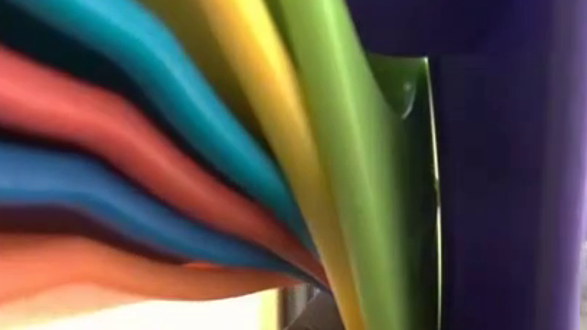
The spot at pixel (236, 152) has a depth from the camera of 7 cm.
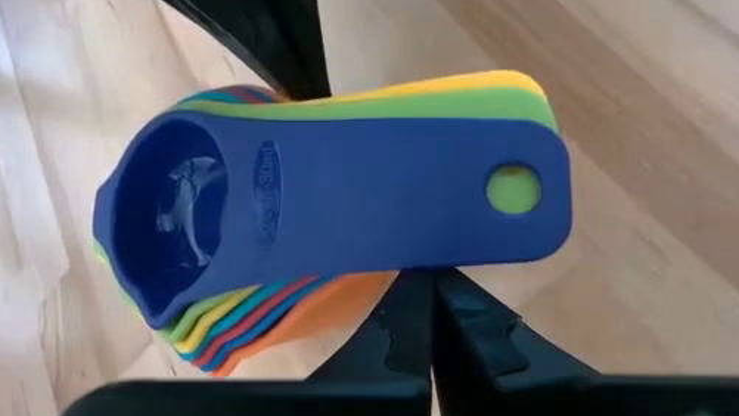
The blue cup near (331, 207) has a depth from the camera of 11 cm.
